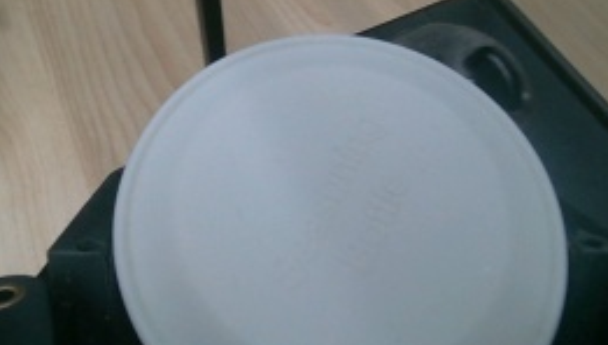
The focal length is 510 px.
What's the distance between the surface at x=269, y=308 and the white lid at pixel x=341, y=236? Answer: 1.4 centimetres
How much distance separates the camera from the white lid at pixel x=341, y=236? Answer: 7.2 centimetres
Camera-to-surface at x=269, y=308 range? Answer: 6.7 centimetres
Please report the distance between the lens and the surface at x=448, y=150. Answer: 7.9 centimetres
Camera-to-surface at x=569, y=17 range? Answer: 38.5 centimetres
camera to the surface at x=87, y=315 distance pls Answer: 7.1 centimetres
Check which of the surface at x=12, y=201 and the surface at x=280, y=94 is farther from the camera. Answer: the surface at x=12, y=201
